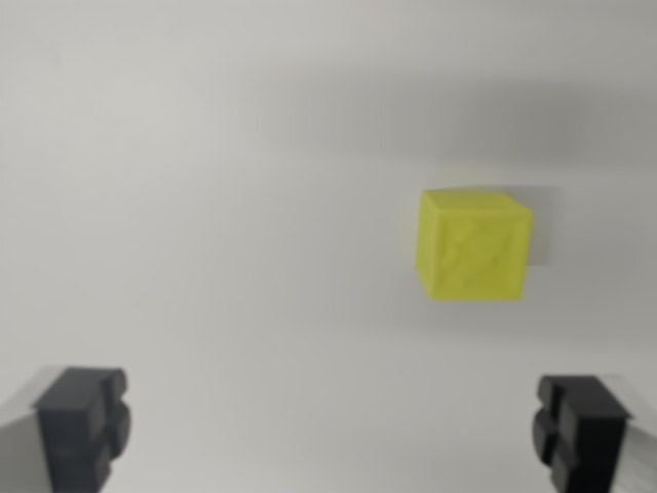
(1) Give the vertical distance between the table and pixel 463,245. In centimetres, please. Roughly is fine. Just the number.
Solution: 5
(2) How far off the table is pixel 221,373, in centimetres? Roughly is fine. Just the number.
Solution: 0
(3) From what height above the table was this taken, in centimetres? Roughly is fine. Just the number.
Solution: 34
